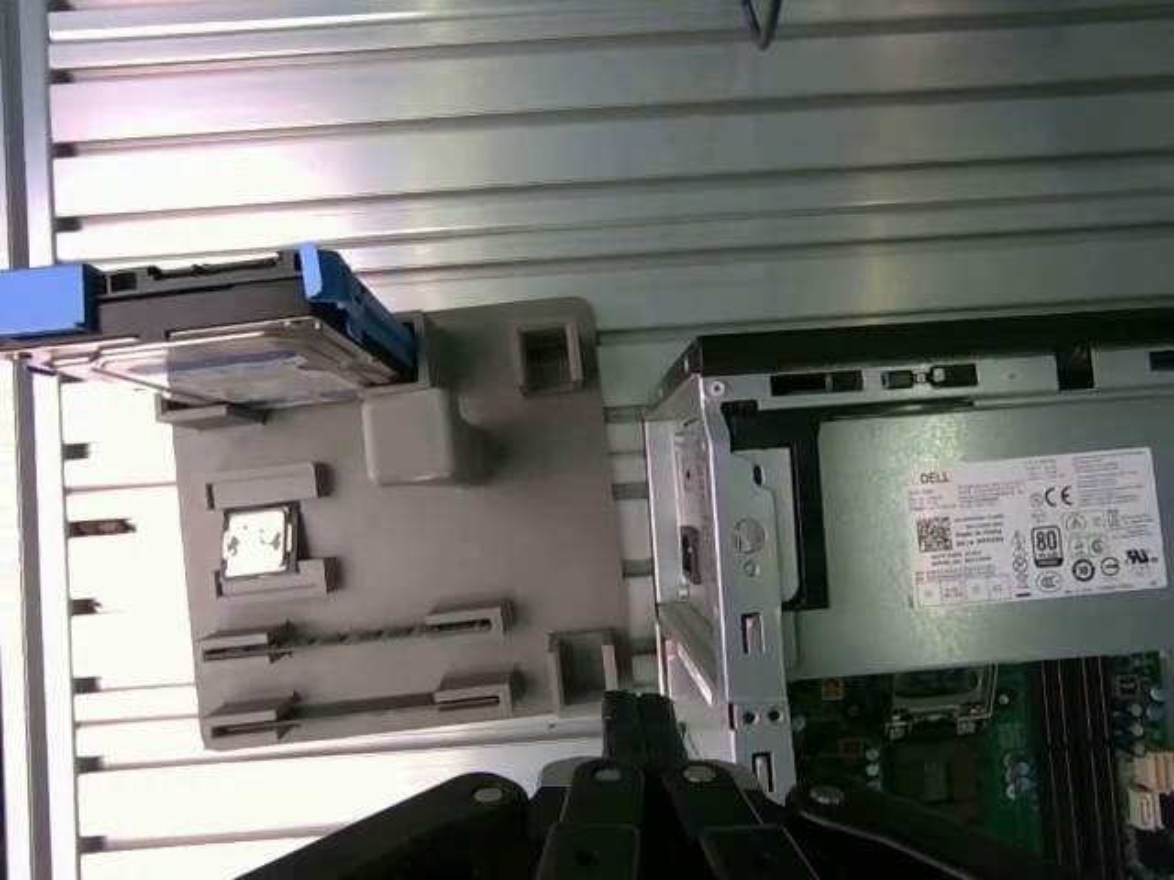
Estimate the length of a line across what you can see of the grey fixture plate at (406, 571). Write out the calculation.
Physical size ≈ 21.4 cm
Edges: (185, 543), (612, 501)
Size in the image = √((612 − 185)² + (543 − 501)²) = 429 px
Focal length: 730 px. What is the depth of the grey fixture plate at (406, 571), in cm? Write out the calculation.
Distance = focal length × physical size ÷ size in the image = 730 × 21.4 ÷ 429 = 36.4 cm
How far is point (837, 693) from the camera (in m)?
0.344
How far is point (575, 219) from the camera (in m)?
0.378
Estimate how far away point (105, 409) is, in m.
0.370
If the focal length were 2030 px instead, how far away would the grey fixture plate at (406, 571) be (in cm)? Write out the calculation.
Distance = focal length × physical size ÷ size in the image = 2030 × 21.4 ÷ 429 = 101.3 cm
